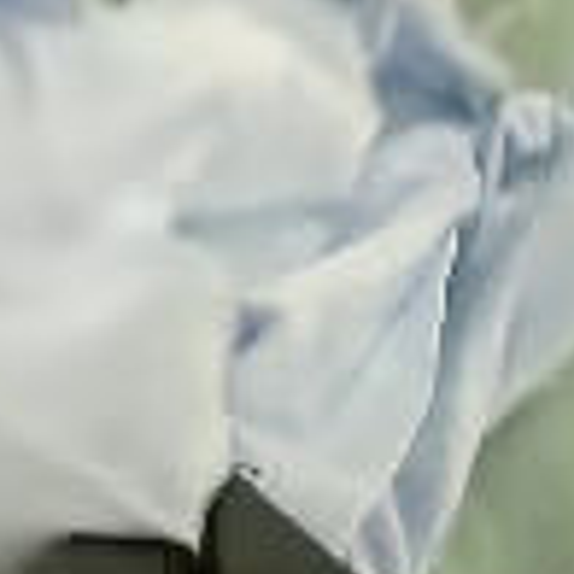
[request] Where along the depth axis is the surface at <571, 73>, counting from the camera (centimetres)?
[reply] 63.4 cm
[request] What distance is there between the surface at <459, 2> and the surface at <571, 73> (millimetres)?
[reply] 80 mm
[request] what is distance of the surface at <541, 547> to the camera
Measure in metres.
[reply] 0.610 m
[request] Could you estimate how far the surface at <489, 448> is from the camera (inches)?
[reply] 23.2 in
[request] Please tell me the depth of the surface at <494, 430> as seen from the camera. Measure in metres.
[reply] 0.592 m
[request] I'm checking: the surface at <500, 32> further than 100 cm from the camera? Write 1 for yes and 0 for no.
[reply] 0
